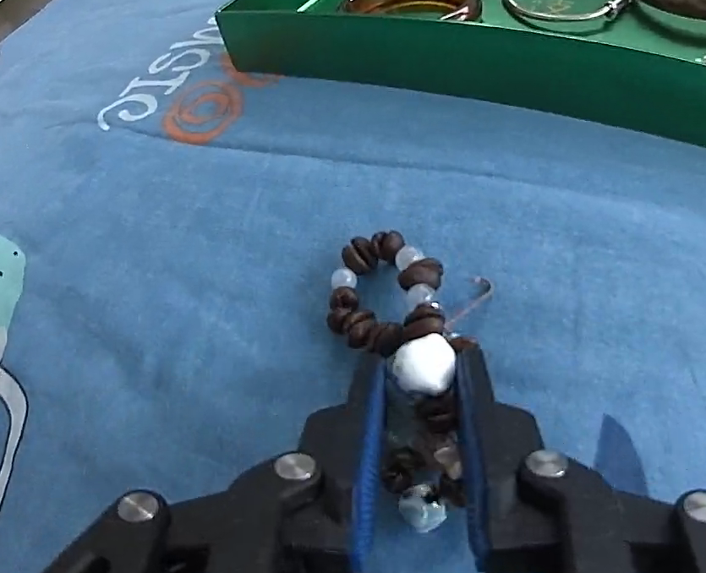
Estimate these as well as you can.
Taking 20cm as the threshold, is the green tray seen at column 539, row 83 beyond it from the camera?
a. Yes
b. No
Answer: b
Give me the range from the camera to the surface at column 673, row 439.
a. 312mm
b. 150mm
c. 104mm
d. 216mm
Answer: c
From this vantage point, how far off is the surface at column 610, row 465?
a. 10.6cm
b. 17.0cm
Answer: a
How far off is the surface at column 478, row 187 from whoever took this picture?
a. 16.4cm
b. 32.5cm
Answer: a
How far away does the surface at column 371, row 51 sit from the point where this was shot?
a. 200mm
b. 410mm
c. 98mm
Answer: a
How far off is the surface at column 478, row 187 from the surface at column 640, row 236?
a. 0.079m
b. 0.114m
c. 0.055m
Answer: c
